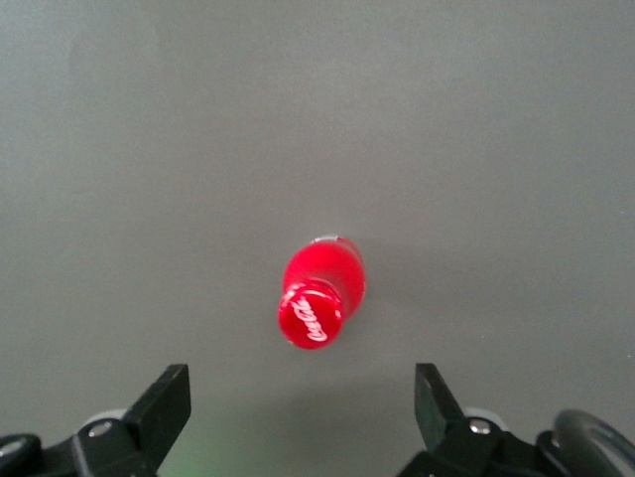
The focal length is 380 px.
What's the distance between pixel (342, 366) and pixel (521, 183)?
A) 0.230 m
B) 0.384 m
Answer:
A) 0.230 m
How far from the camera would you say pixel (40, 105) is?
A) 0.628 m
B) 0.352 m
Answer:
B) 0.352 m
Estimate the distance between the camera and pixel (521, 183).
A) 0.791 m
B) 0.336 m
C) 0.516 m
D) 1.213 m
Answer:
B) 0.336 m
Could you work out the distance between pixel (479, 445) and pixel (40, 105)?
A) 0.149 m
B) 0.088 m
C) 0.434 m
D) 0.255 m
Answer:
C) 0.434 m
Please report the distance between the lens and pixel (479, 445).
A) 0.289 m
B) 0.159 m
C) 0.088 m
Answer:
C) 0.088 m
